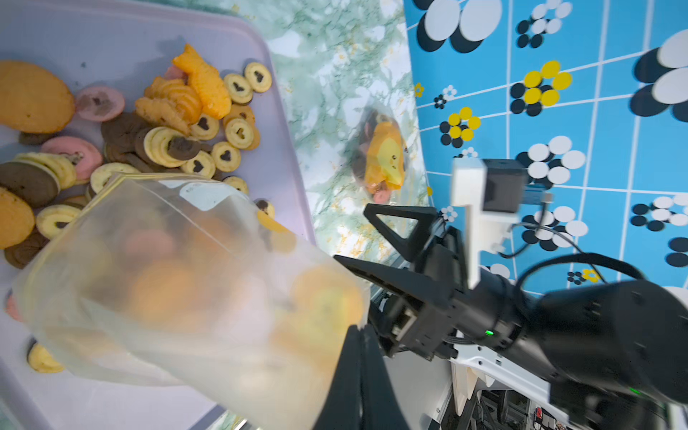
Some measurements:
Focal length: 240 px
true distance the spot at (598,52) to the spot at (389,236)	0.47 m.
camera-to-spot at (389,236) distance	0.28 m.
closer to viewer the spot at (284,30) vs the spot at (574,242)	The spot at (284,30).
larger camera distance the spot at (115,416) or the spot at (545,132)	The spot at (545,132).
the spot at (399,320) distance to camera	0.17 m.
